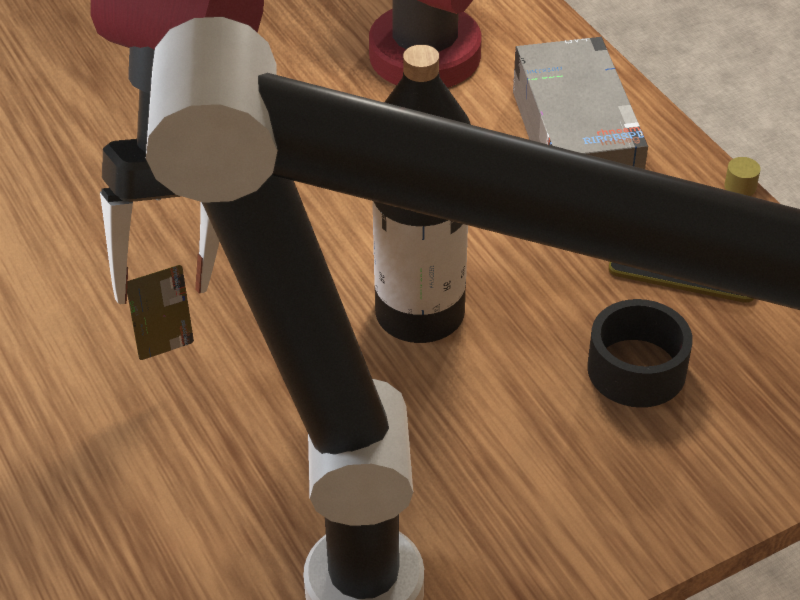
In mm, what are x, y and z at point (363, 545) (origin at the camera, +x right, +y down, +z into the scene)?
(-28, 191, 1238)

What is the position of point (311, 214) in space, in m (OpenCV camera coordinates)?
(-0.092, -0.089, 1.657)

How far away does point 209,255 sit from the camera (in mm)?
1432

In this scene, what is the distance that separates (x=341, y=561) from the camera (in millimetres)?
1262

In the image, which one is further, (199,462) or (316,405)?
(199,462)

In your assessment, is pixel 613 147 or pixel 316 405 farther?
pixel 613 147

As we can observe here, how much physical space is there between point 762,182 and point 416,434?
5.331 feet

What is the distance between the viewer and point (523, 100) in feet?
5.710

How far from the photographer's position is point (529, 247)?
5.319ft

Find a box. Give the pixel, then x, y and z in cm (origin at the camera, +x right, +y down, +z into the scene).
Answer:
(577,100), at (18.7, -21.0, 168.0)

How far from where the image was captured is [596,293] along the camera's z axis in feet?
5.170

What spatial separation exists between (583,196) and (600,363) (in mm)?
557

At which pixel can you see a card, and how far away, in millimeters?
(160, 312), 1442 millimeters

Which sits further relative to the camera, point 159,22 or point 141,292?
point 141,292

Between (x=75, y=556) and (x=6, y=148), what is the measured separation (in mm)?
552

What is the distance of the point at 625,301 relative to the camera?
4.928 feet

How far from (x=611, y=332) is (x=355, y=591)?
38.7cm

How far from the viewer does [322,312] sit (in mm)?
1057

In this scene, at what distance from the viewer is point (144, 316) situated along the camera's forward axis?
4.709ft
